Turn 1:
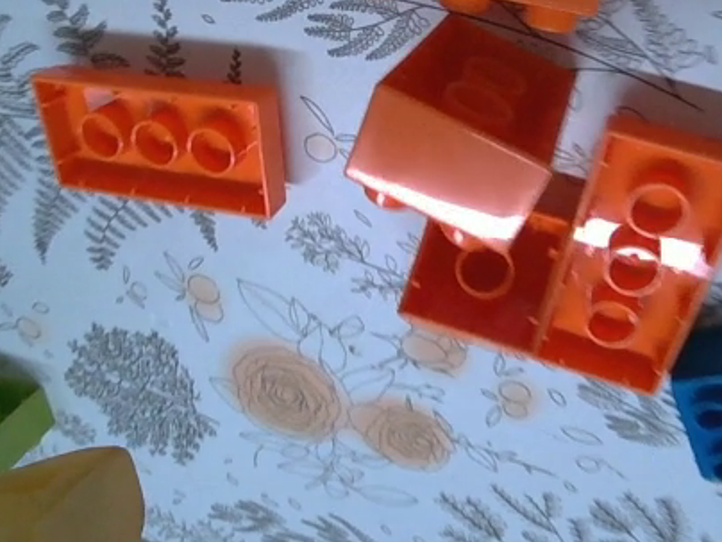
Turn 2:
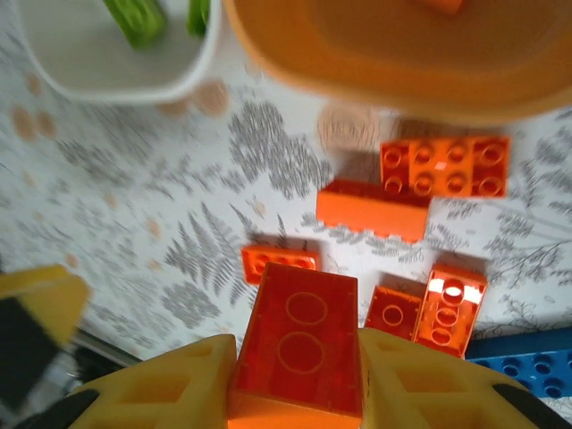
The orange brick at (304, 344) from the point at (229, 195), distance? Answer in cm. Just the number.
20.7
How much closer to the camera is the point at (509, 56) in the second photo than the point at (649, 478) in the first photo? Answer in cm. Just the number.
3.0
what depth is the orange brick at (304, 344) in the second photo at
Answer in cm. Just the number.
8.5
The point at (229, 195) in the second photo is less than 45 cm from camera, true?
Yes
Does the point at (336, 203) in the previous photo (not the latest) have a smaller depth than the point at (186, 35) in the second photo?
Yes
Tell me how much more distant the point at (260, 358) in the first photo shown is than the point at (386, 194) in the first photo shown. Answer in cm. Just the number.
10.6
